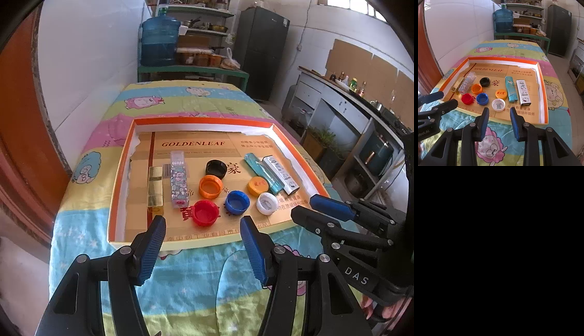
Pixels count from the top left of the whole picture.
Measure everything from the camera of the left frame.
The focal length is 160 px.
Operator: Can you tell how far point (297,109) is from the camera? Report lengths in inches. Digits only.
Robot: 52.5
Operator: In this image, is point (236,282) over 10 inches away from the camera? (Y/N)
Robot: N.
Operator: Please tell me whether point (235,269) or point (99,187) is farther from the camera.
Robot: point (99,187)
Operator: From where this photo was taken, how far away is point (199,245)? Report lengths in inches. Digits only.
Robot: 6.0
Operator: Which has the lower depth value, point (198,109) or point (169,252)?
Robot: point (169,252)
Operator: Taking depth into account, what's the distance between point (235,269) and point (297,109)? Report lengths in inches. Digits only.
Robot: 67.2
